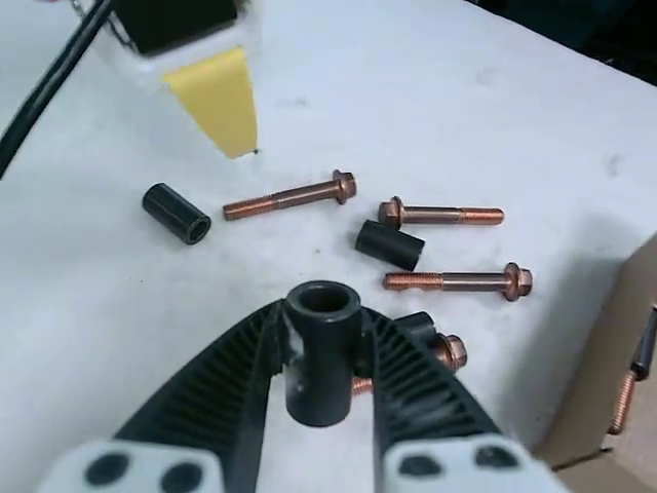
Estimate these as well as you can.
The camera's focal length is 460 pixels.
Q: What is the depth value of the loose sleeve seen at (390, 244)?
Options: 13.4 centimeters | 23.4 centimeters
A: 23.4 centimeters
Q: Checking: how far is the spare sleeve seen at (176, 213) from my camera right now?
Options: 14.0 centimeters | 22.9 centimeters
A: 22.9 centimeters
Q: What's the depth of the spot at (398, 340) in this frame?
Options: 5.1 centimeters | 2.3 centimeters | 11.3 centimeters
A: 11.3 centimeters
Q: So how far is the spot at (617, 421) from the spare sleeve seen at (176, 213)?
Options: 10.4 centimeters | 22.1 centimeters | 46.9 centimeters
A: 22.1 centimeters
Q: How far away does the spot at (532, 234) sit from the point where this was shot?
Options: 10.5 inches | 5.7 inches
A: 10.5 inches
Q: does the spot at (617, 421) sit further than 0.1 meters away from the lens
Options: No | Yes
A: Yes
